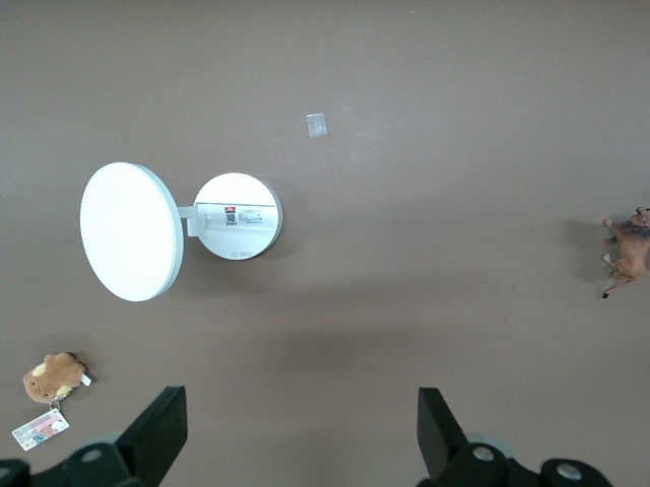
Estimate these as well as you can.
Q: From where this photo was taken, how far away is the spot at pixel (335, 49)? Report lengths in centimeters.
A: Roughly 52.9 centimeters.
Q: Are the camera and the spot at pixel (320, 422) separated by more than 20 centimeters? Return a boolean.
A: true
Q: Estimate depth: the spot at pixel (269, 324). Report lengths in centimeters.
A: Around 58.1 centimeters.
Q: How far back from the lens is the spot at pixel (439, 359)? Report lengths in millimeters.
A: 575 millimeters, roughly.
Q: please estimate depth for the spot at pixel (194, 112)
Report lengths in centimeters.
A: That's 54.8 centimeters.
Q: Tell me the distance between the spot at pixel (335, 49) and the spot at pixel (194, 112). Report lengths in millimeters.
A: They're about 213 millimeters apart.
